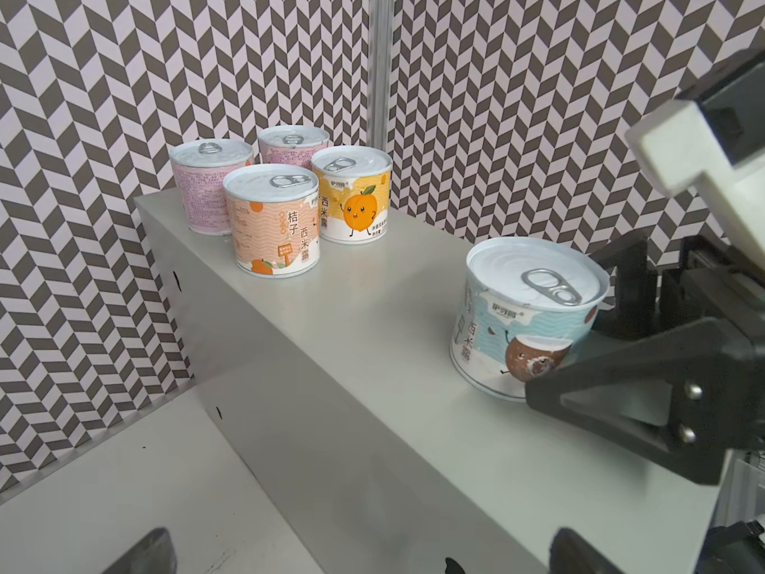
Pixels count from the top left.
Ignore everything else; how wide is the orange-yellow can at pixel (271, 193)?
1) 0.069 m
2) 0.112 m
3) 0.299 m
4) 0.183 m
1) 0.069 m
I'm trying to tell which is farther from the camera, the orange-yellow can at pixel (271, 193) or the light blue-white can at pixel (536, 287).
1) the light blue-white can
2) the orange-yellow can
2) the orange-yellow can
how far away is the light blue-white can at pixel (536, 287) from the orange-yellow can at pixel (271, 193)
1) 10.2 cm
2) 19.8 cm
2) 19.8 cm
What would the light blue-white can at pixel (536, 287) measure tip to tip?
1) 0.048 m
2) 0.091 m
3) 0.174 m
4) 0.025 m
2) 0.091 m
